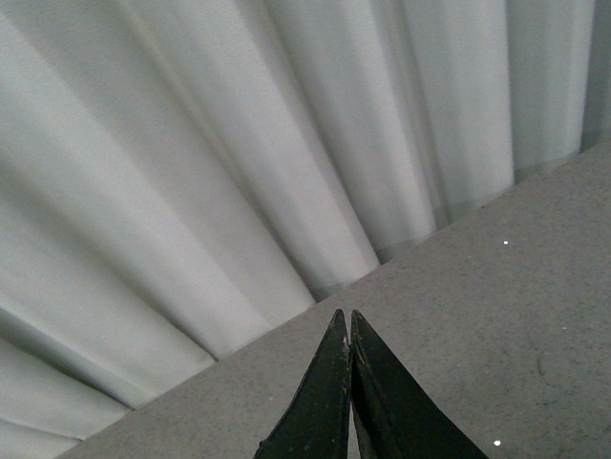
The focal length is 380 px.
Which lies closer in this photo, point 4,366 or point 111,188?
point 111,188

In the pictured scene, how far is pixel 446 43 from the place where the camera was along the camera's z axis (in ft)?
1.428

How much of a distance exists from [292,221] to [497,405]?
302 millimetres

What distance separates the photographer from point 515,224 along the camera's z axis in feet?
1.657

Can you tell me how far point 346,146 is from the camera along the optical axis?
1.565 feet

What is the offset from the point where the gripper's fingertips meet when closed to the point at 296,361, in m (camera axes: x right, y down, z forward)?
(-0.020, 0.144, 0.394)

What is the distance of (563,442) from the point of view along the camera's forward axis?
1.084 ft

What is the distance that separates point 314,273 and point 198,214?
22.6cm

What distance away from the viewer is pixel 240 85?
1.185ft

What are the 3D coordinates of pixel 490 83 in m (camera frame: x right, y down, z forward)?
(0.220, -0.180, 0.450)

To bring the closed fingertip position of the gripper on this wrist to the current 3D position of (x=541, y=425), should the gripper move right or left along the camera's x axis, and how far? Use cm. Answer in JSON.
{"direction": "right", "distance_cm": 20.8}

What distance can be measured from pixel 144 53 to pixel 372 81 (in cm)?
23.1

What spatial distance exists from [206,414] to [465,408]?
1.043ft

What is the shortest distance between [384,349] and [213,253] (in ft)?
1.206

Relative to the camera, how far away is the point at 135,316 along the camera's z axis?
0.451 meters

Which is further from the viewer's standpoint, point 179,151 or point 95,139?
point 179,151

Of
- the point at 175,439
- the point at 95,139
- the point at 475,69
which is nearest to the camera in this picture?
the point at 95,139

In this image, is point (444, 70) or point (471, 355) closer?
point (471, 355)

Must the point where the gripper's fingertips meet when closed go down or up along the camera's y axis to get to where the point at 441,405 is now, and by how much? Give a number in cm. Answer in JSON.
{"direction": "down", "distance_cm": 15.5}

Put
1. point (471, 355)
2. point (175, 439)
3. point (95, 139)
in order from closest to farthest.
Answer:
point (95, 139), point (471, 355), point (175, 439)

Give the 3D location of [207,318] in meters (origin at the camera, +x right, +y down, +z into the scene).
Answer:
(-0.134, 0.116, 0.520)

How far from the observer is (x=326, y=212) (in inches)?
18.31

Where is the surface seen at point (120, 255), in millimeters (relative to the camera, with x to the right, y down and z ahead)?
(-212, 25, 434)

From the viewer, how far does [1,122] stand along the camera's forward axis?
0.322 meters

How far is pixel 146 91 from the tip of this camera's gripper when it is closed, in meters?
0.311

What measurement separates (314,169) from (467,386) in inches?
11.00

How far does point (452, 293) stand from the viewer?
473mm
